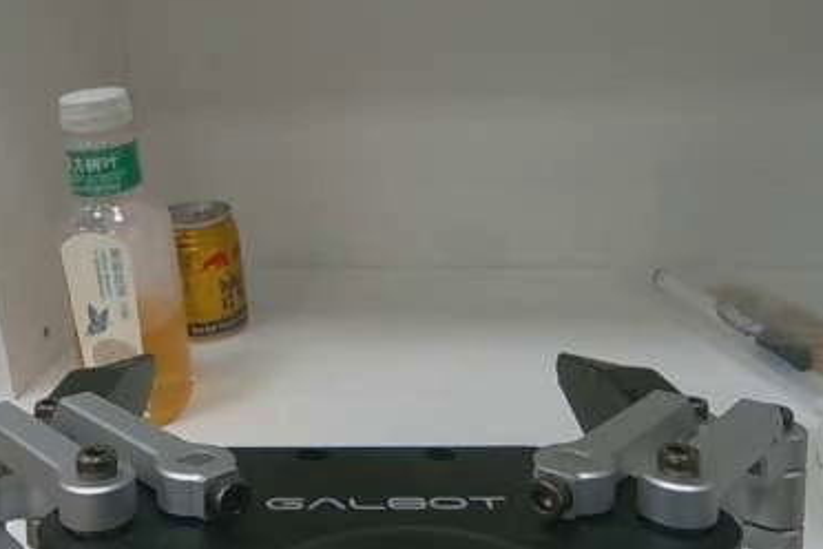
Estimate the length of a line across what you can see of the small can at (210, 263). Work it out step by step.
Real size ~ 9.6 cm
Edges: (201, 202), (221, 333)
Size in the image = sqrt((221 - 201)**2 + (333 - 202)**2) = 133 px
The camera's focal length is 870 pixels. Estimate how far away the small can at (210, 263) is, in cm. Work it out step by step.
Depth = focal length * real size / size in the image = 870 * 9.6 / 133 = 62.8 cm
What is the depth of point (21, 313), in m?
0.582
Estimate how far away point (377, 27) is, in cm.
68.8
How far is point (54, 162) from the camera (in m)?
0.626
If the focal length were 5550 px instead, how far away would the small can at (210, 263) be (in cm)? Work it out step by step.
Depth = focal length * real size / size in the image = 5550 * 9.6 / 133 = 400.6 cm
